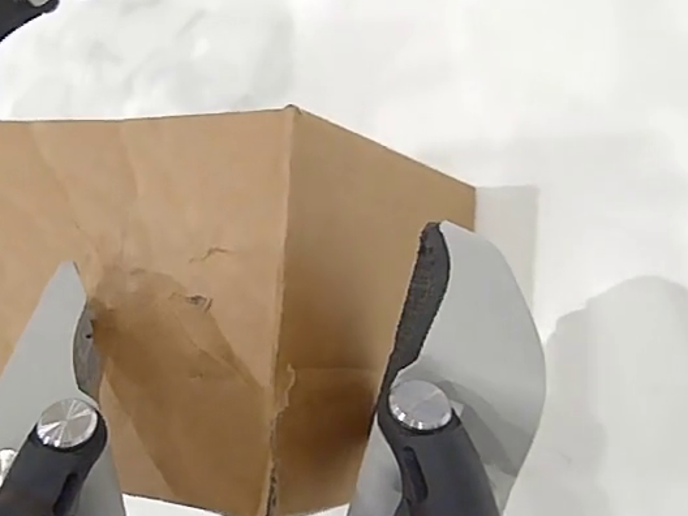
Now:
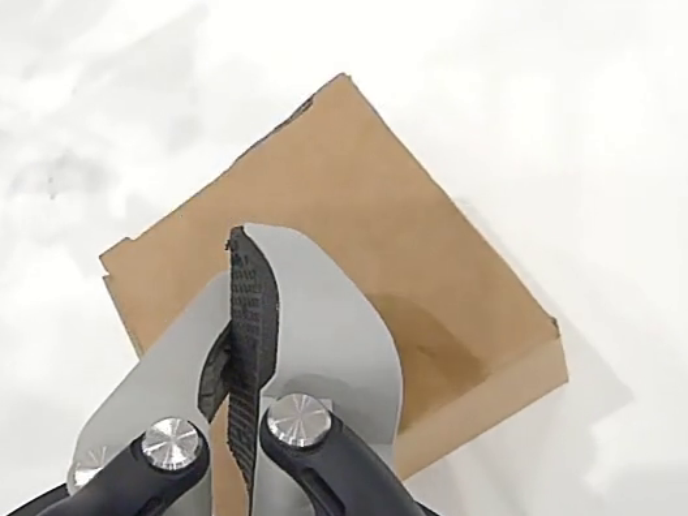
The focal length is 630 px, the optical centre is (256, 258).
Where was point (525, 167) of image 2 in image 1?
[452, 16]
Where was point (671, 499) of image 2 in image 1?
[647, 324]
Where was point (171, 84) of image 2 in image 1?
[148, 48]
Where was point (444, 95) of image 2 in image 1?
out of view
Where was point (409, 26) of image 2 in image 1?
out of view
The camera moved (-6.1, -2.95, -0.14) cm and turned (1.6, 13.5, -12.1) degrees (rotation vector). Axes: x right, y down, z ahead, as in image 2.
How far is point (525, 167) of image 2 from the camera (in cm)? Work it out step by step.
Match in image 1: (452, 16)
Lens distortion: too large to triangulate
Depth by eye ≈ 20.4 cm
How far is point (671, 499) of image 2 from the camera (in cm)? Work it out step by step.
Match in image 1: (647, 324)
Lens distortion: too large to triangulate
Depth by eye ≈ 16.1 cm
